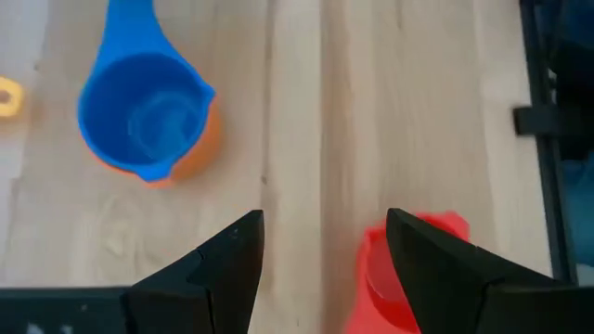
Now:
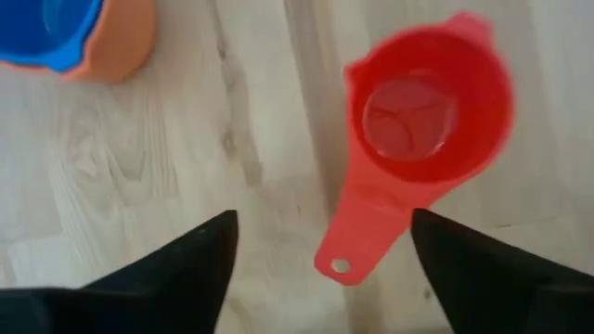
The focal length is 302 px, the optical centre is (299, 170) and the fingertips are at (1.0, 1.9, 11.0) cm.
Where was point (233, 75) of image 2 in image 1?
[270, 195]
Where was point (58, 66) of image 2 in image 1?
[146, 176]
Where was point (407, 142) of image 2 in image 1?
[398, 288]
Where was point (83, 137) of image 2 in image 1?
[120, 218]
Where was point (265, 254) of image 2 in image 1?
out of view
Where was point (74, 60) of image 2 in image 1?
[162, 175]
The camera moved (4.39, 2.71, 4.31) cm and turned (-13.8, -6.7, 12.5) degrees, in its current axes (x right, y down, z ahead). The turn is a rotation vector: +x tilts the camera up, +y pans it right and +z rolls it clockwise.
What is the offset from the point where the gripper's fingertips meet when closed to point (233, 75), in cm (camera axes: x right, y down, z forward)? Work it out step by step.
Match in image 1: (270, 195)
Lens distortion: small
Corrected for the turn = (270, 195) rotated by (13.8, 6.7, -12.5) degrees = (303, 124)
Parallax in x = 303 − 233 = 70 px
Pixels from centre = 303 − 299 = 4 px
Depth = (focal length × move right − pixels from centre × move ahead) / parallax = (302 × 4.39 − 4 × 4.31) / 70 = (1325.78 − 17.24) / 70 = 1308.54 / 70 = 18.7 cm
Right of the camera = (x − centre x) × depth / focal length = (233 − 299) × 18.7 / 302 = -4.1 cm
Down from the camera = (y − centre y) × depth / focal length = (75 − 170) × 18.7 / 302 = -5.9 cm
From the fingertips = (right, down, depth) − fingertips = (-4.1, -5.9, 18.7) − (1.0, 1.9, 11.0) = (-5.1, -7.8, 7.7) cm
Between the fingers? no
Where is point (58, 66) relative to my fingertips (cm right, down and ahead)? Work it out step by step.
Match in image 1: (146, 176)
Lens distortion: small
Corrected for the turn = (146, 176) rotated by (13.8, 6.7, -12.5) degrees = (183, 133)
Parallax in x = 183 − 58 = 125 px
Pixels from centre = 183 − 299 = -116 px
Depth = (focal length × move right − pixels from centre × move ahead) / parallax = (302 × 4.39 − (-116) × 4.31) / 125 = (1325.78 − (-499.96)) / 125 = 1825.74 / 125 = 14.6 cm
Right of the camera ≈ -11.8 cm
Down from the camera ≈ -5.1 cm
From the fingertips = (right, down, depth) − fingertips = (-11.8, -5.1, 14.6) − (1.0, 1.9, 11.0) = (-12.8, -7.0, 3.6) cm
Between the fingers? no
